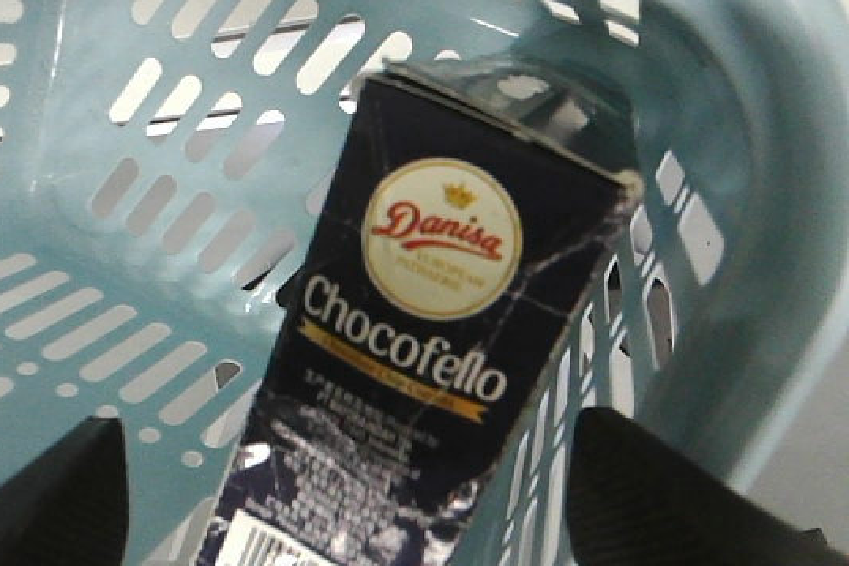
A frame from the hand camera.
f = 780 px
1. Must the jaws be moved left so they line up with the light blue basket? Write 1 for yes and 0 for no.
1
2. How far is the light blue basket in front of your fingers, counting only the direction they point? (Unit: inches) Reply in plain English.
Roughly 8.7 inches ahead of the tips.
